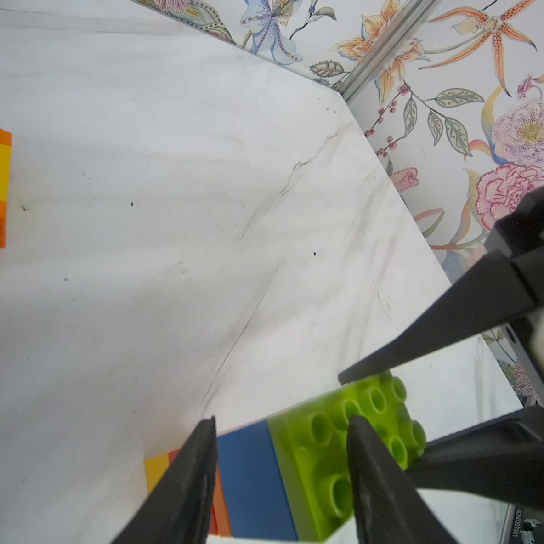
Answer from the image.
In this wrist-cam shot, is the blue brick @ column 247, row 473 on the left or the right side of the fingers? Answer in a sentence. The blue brick @ column 247, row 473 lies to the gripper's left.
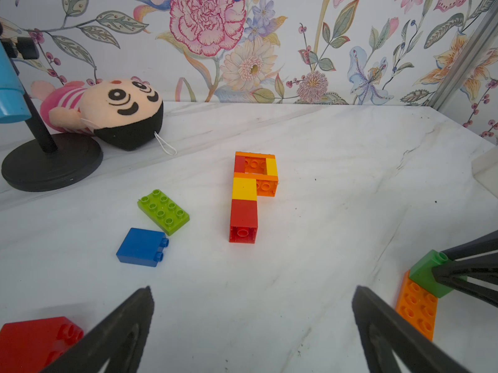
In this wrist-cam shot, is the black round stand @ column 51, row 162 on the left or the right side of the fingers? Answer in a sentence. The black round stand @ column 51, row 162 lies to the gripper's left.
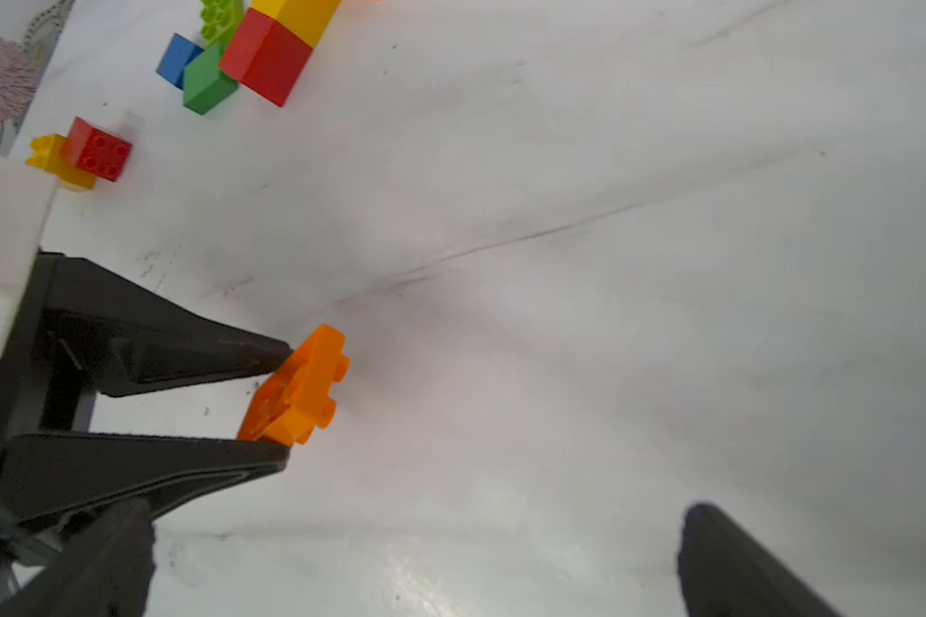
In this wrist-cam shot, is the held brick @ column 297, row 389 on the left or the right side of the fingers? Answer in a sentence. The held brick @ column 297, row 389 lies to the gripper's left.
